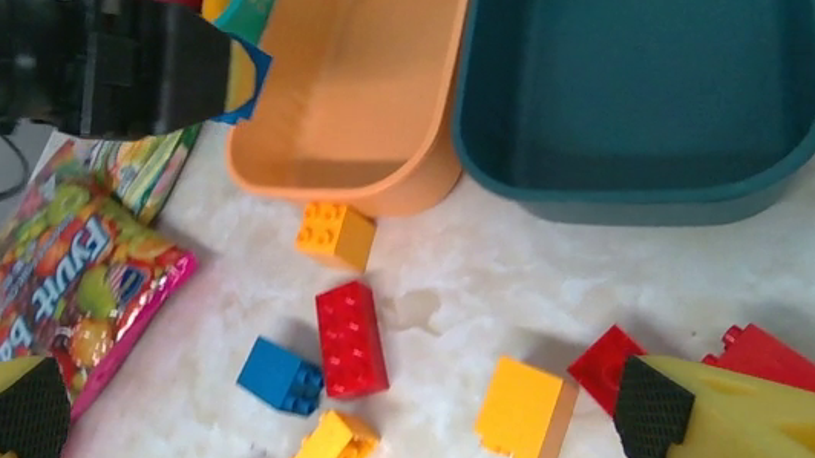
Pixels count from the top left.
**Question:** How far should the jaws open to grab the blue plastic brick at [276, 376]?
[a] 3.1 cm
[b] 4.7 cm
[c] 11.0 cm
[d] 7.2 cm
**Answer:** [a]

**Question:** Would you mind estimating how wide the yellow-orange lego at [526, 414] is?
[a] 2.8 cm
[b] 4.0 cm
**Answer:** [b]

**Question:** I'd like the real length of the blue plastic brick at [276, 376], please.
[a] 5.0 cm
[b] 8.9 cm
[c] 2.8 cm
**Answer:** [a]

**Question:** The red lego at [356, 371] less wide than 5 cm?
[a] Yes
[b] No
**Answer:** [a]

